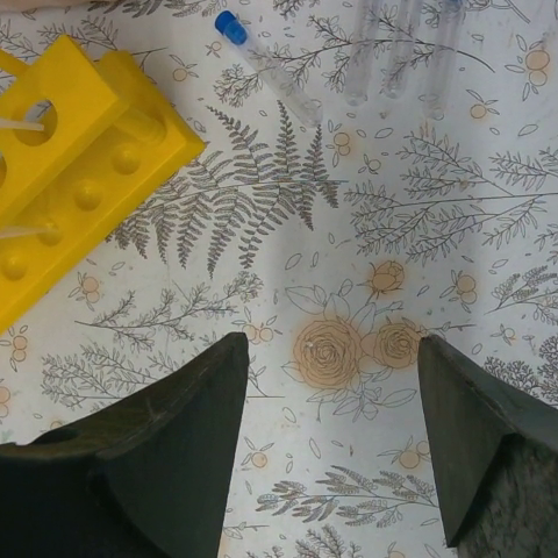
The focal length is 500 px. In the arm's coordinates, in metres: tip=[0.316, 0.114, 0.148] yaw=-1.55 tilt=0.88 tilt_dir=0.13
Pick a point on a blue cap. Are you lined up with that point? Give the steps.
Blue cap: pixel (229, 26)
Spot straight below the gripper: (365, 315)
Error right in the image ≈ -0.077 m
Error up in the image ≈ 0.167 m
Image right, in the arm's axes = (cos(yaw), sin(yaw)) = (cos(-1.55), sin(-1.55)) = (0.021, -1.000)
Image up, in the arm's axes = (-sin(yaw), cos(yaw)) = (1.000, 0.021)
Move = error right · image right + error up · image up = -0.077 · (0.021, -1.000) + 0.167 · (1.000, 0.021) = (0.165, 0.081) m
New position = tip + move = (0.316, 0.114) + (0.165, 0.081) = (0.481, 0.195) m
Length of the move = √(0.165² + 0.081²) = 0.184 m
Lined up (within 0.02 m)? 0.184 ≥ 0.02, so no
